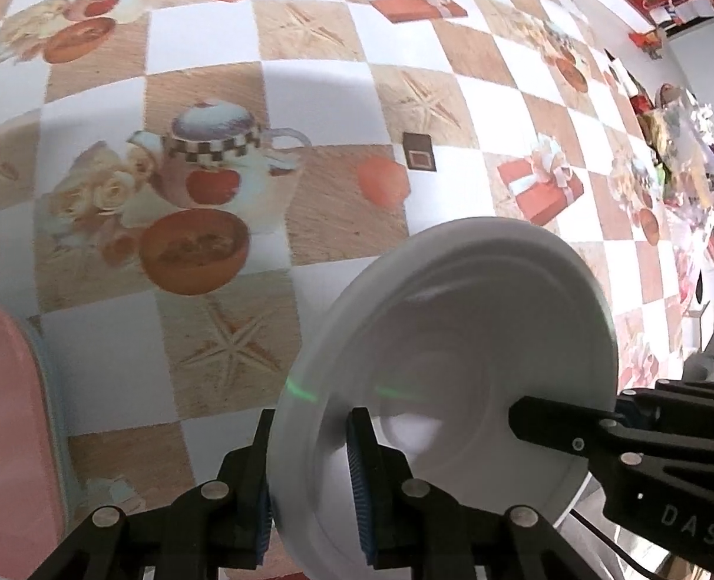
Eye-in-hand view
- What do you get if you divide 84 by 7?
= Dividing 84 by 7 gives 12.
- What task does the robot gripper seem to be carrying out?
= Gripping or moving a bowl
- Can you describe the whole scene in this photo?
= A black gripper holds the rim of a tilted white bowl over a table. The table has a brown and white checked covering printed with teapots, roses, starfish and gift boxes. A pink object is at the left edge, and there is some clutter in the background at the upper right.
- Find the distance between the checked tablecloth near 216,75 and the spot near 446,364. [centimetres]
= 18.9
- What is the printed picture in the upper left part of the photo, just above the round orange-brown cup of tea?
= A teapot
